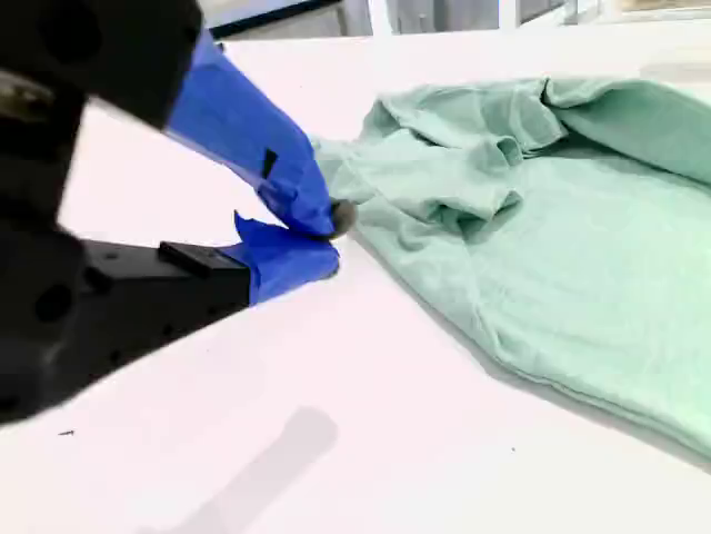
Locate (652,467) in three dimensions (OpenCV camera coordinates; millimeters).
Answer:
(66, 56, 119)

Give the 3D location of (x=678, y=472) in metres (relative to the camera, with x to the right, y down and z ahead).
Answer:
(0.071, 0.056, 0.117)

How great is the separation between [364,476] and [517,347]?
0.064m

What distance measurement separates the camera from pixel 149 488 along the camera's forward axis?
0.454ft

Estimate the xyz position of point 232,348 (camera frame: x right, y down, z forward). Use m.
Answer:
(-0.058, 0.039, 0.188)

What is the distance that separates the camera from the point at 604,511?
0.112 m

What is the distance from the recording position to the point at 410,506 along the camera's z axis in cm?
12.0

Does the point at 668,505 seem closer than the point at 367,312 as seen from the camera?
Yes

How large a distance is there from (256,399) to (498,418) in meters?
0.079

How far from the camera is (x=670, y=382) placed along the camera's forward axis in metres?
0.138

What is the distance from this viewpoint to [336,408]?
15.2 cm

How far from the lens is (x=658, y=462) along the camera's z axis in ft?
0.393

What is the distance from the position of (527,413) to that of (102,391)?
0.493 ft

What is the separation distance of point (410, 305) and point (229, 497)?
9.5cm

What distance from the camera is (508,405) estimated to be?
0.142 m

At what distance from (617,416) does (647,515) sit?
0.028 metres

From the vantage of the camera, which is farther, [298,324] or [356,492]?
[298,324]

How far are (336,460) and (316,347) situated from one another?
52 mm

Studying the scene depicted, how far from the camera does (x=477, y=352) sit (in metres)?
0.163

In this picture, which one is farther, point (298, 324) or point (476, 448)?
point (298, 324)

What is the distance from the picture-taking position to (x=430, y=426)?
0.140m
